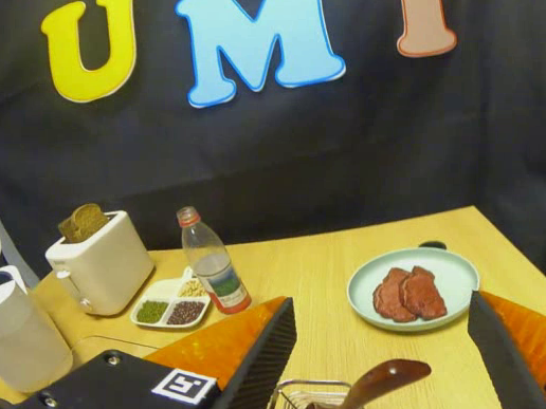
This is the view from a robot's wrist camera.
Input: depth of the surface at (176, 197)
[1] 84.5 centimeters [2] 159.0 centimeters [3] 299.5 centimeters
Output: [1]
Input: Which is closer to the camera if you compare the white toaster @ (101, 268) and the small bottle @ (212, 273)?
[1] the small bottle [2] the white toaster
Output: [1]
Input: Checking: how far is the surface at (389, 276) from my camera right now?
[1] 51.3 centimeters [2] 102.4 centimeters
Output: [1]
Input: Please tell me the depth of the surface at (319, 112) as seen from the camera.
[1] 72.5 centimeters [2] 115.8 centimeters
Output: [1]
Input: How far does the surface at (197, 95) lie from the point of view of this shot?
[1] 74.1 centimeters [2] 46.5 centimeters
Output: [1]
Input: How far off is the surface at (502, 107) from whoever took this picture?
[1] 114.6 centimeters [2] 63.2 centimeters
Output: [2]
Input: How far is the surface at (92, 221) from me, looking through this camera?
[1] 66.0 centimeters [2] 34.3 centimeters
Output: [1]
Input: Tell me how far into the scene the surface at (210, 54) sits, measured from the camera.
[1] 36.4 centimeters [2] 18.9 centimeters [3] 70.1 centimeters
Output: [3]
